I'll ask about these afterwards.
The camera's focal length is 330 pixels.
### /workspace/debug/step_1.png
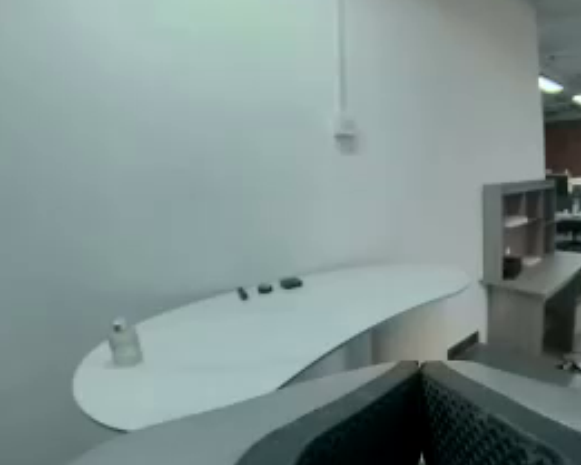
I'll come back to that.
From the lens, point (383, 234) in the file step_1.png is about 1.47 m away.
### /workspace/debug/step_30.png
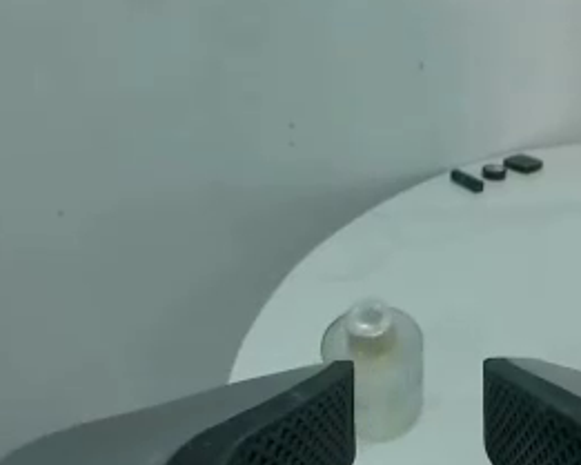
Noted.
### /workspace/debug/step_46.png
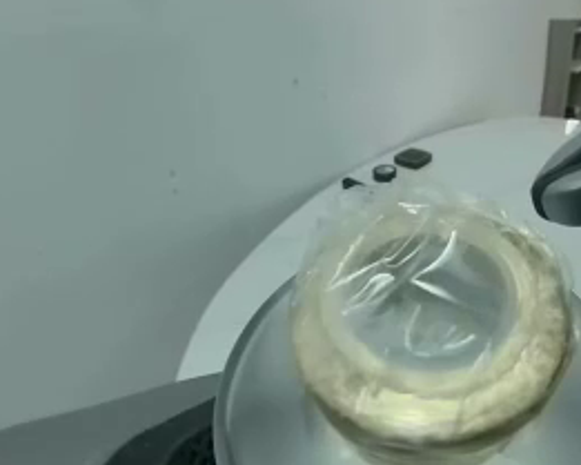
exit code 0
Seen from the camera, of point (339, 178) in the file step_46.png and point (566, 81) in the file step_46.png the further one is point (566, 81) in the file step_46.png.
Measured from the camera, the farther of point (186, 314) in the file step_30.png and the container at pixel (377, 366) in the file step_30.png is point (186, 314) in the file step_30.png.
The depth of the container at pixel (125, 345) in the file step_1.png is 0.75 m.
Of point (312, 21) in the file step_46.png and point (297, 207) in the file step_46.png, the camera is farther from point (297, 207) in the file step_46.png.
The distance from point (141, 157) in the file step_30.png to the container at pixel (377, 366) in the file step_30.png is 0.39 m.
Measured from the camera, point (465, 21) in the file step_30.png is 0.48 m away.
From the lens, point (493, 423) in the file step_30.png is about 0.08 m away.
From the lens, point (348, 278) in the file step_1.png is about 1.22 m away.
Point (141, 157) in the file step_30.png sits 0.44 m from the camera.
